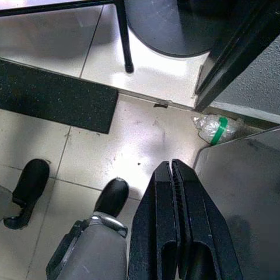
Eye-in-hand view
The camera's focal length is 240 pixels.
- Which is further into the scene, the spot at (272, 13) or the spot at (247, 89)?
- My answer is the spot at (247, 89).
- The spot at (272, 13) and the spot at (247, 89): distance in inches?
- Roughly 8.6 inches.
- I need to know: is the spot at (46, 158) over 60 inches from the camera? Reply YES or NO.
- NO.
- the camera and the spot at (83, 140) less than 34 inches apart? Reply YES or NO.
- YES.
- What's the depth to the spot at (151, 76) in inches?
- Depth: 25.6 inches.
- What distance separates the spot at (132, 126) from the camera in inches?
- About 26.6 inches.
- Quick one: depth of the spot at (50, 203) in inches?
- The spot at (50, 203) sits about 25.7 inches away.
